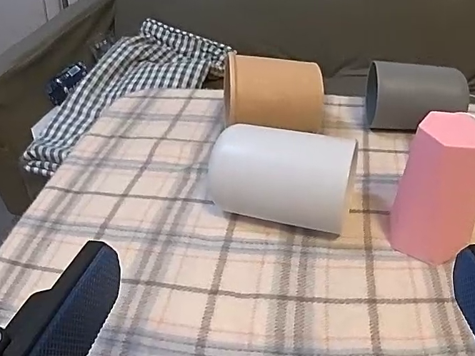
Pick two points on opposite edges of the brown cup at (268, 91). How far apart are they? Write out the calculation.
Actual size ≈ 9.3 cm
Edges: (224, 87), (323, 97)
Apparent size = √((323 - 224)² + (97 - 87)²) = 100 px
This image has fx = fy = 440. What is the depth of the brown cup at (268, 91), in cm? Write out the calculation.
Distance from the camera = focal length × actual size / apparent size = 440 × 9.3 / 100 = 40.9 cm
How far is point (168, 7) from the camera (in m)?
1.09
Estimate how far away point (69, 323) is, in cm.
7.8
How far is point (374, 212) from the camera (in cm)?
34.9
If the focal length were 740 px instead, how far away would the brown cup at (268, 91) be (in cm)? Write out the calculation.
Distance from the camera = focal length × actual size / apparent size = 740 × 9.3 / 100 = 68.8 cm
